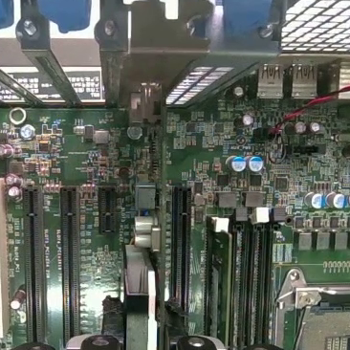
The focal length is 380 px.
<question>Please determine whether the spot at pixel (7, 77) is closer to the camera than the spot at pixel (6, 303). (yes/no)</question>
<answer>yes</answer>
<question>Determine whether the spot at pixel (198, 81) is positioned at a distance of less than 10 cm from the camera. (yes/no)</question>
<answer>no</answer>
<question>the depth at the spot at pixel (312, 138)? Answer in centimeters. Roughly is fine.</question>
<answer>22</answer>
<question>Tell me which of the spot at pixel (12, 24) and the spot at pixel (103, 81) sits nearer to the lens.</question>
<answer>spot at pixel (12, 24)</answer>
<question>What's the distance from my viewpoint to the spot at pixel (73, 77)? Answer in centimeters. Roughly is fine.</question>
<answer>13</answer>
